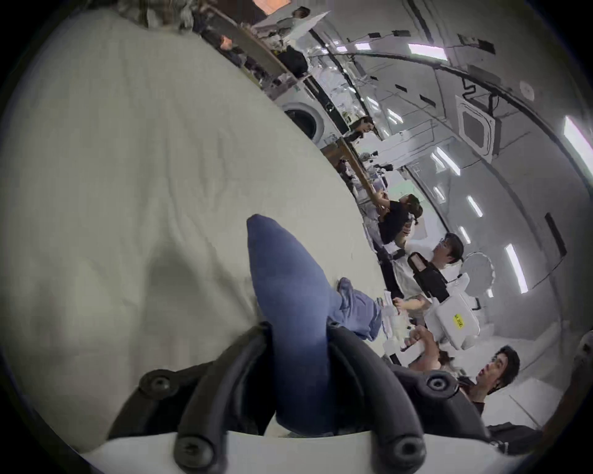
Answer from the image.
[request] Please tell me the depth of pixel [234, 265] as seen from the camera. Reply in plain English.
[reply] That's 18 cm.
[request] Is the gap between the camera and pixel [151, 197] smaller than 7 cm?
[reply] No.
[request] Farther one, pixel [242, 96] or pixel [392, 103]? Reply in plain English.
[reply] Pixel [392, 103], it's more distant.
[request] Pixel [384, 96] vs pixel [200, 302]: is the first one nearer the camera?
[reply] No.
